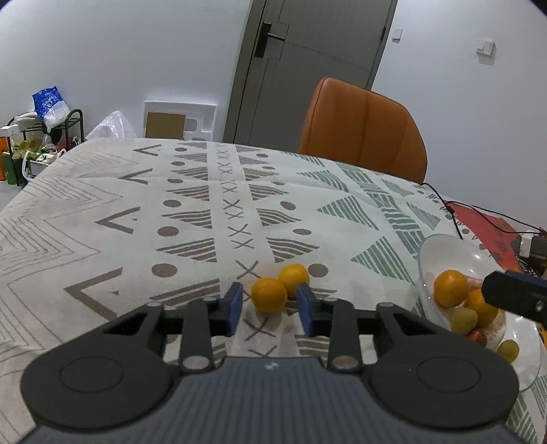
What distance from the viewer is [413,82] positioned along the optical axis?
107.6 centimetres

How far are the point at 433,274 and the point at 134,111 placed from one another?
1.70m

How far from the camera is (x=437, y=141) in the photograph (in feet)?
3.19

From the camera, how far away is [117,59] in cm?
107.6

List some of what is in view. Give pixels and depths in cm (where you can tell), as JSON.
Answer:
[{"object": "yellow-green fruit", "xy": [464, 320], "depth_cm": 16.9}, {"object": "orange chair", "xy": [361, 126], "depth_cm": 68.4}, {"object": "white plate", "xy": [444, 249], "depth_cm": 24.3}, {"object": "black cable", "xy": [450, 209]}]

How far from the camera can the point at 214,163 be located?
33.3 centimetres

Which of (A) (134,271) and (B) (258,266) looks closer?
(A) (134,271)

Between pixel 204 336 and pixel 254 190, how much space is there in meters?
0.23

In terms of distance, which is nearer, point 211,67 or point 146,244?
point 146,244

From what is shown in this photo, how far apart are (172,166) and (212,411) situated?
12.06 inches

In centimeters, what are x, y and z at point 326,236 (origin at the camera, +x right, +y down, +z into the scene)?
(5.6, 0.9, 25.5)

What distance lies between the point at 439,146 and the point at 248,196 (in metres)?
1.12

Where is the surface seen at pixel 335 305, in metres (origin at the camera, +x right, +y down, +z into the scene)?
(0.026, 0.032, 0.099)

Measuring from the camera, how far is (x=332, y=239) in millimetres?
253

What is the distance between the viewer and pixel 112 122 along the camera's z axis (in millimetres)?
1159

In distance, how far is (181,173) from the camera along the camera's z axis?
293 mm

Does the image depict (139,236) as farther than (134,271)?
Yes

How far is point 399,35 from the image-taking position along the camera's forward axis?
109.8 cm
